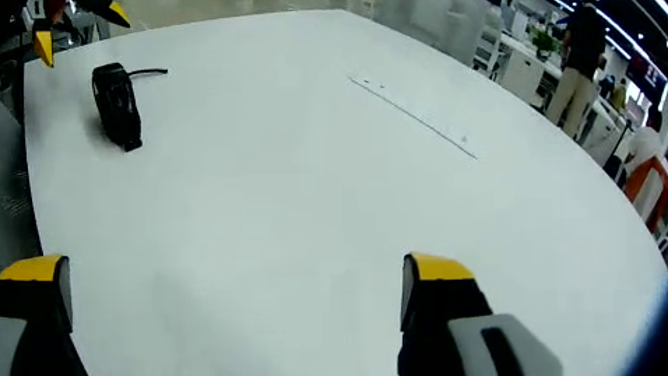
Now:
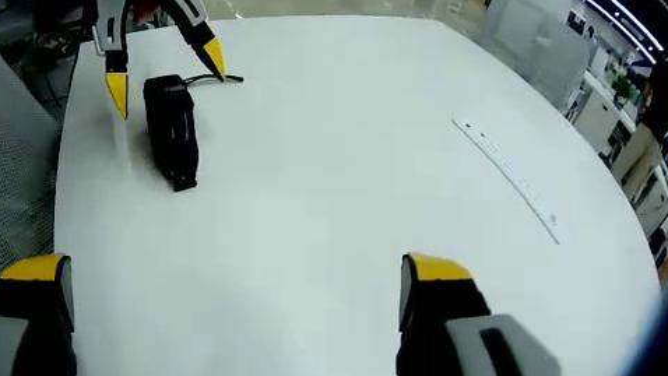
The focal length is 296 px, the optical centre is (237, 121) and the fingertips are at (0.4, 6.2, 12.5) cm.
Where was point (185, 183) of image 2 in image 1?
[133, 144]
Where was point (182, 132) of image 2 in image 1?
[126, 102]
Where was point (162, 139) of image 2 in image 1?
[110, 109]
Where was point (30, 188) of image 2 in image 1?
[4, 187]
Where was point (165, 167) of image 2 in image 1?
[114, 135]
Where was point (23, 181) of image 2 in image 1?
out of view
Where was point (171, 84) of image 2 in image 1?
[112, 68]
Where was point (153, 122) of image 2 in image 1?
[102, 99]
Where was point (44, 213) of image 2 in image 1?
[19, 208]
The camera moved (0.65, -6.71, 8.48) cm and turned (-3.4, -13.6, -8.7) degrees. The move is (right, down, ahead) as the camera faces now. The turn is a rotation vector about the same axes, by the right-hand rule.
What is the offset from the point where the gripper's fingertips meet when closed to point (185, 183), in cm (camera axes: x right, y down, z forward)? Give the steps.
In image 1: (133, 144)
Lens distortion: small
With the camera's turn undone = (133, 144) rotated by (3.4, 13.6, 8.7) degrees = (206, 116)
Disparity in y = 116 − 183 = -67 px
Pixels from centre = 116 − 121 = -5 px
Depth = (focal length × move down − pixels from centre × move ahead) ÷ disparity = (296 × (-6.71) − (-5) × 8.48) ÷ (-67) = (-1986.16 − (-42.4)) ÷ (-67) = -1943.76 ÷ (-67) = 29.0 cm
Right of the camera ≈ -5.2 cm
Down from the camera ≈ 6.3 cm
Offset = (right, down, depth) − fingertips = (-5.2, 6.3, 29.0) − (0.4, 6.2, 12.5) = (-5.6, 0.1, 16.5) cm
Would closing now pinch that exact spot? no
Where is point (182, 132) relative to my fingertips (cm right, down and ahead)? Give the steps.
In image 1: (126, 102)
Lens distortion: small
With the camera's turn undone = (126, 102) rotated by (3.4, 13.6, 8.7) degrees = (205, 75)
Disparity in y = 75 − 132 = -57 px
Pixels from centre = 75 − 121 = -46 px
Depth = (focal length × move down − pixels from centre × move ahead) ÷ disparity = (296 × (-6.71) − (-46) × 8.48) ÷ (-57) = (-1986.16 − (-390.08)) ÷ (-57) = -1596.08 ÷ (-57) = 28.0 cm
Right of the camera = (x − centre x) × depth ÷ focal length = (182 − 237) × 28.0 ÷ 296 = -5.2 cm
Down from the camera = (y − centre y) × depth ÷ focal length = (132 − 121) × 28.0 ÷ 296 = 1.0 cm
Offset = (right, down, depth) − fingertips = (-5.2, 1.0, 28.0) − (0.4, 6.2, 12.5) = (-5.6, -5.2, 15.5) cm
Would closing now pinch that exact spot? no
